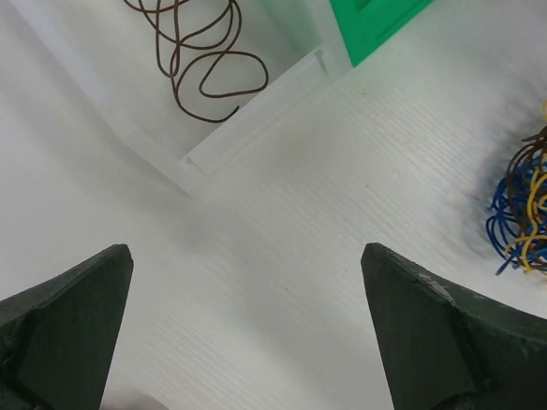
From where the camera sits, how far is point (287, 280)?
276mm

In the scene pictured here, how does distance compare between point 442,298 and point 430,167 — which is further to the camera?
point 430,167

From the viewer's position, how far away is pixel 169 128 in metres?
0.264

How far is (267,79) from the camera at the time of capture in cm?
25.3

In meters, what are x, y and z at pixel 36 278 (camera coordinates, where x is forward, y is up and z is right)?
(0.274, -0.052, -0.167)

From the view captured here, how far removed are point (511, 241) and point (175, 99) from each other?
0.237 m

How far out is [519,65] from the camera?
26.5 cm

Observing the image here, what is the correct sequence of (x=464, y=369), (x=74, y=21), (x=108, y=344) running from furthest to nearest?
(x=74, y=21)
(x=108, y=344)
(x=464, y=369)

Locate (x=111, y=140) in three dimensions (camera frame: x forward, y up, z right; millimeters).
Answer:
(266, 43, -110)

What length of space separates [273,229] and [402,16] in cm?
14.9

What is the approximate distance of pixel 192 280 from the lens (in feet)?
0.903

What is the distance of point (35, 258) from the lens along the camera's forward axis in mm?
273

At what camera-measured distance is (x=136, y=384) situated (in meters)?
0.281

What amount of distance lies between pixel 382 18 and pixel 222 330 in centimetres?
21.9

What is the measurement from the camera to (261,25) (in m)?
0.257

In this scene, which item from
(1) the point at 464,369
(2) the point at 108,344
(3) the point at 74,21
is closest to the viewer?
(1) the point at 464,369

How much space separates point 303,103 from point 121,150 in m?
0.126

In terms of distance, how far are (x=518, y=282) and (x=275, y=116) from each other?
0.196m

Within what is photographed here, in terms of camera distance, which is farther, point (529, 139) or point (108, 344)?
point (529, 139)

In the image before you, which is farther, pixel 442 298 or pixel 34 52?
pixel 34 52

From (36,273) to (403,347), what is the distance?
0.259 metres

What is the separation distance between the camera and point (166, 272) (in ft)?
0.901

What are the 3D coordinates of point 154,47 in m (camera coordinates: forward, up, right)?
(0.259, 0.103, -0.079)
